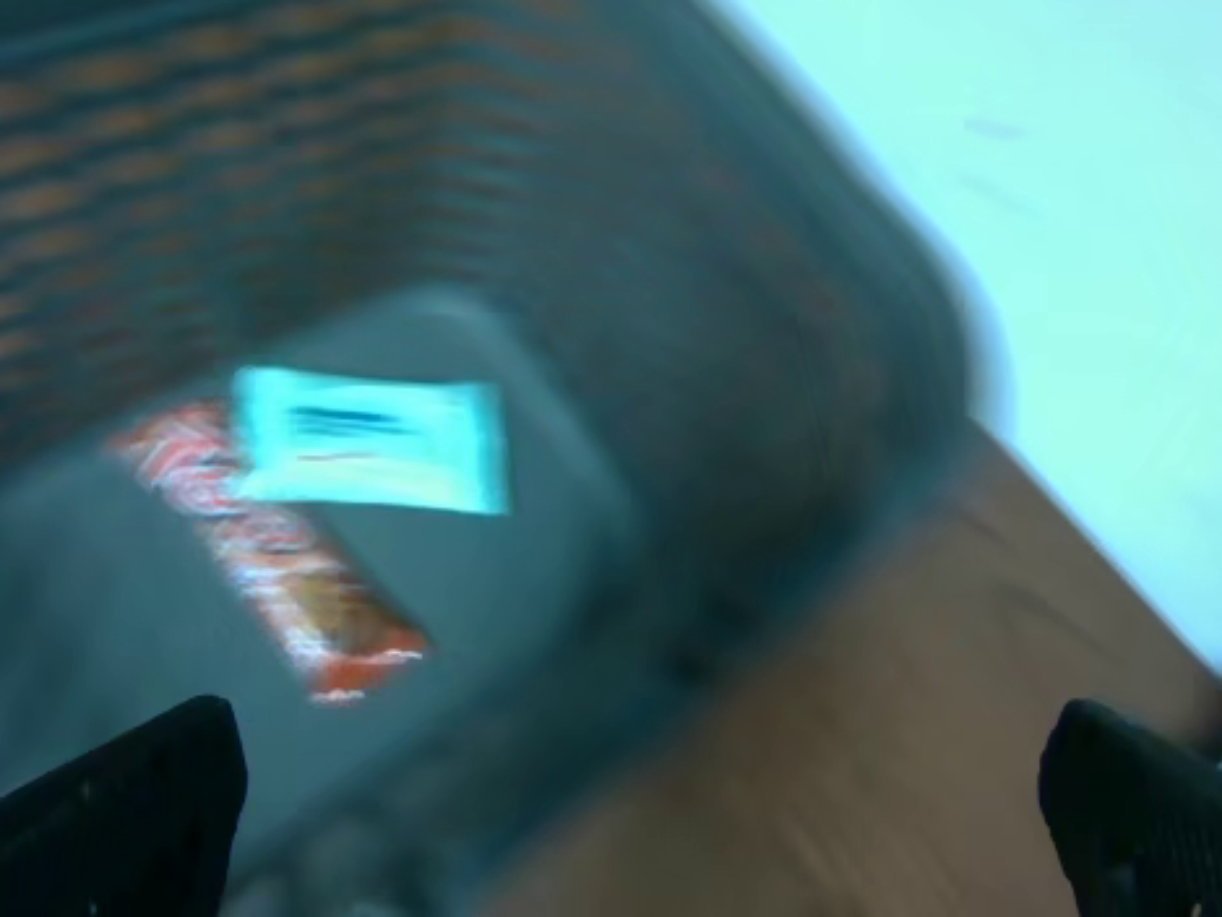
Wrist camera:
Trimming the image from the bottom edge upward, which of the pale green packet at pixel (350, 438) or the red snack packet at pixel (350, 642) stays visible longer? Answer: the pale green packet
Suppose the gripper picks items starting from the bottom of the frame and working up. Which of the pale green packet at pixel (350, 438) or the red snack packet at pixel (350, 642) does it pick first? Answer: the red snack packet
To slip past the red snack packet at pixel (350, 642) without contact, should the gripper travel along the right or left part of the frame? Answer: right
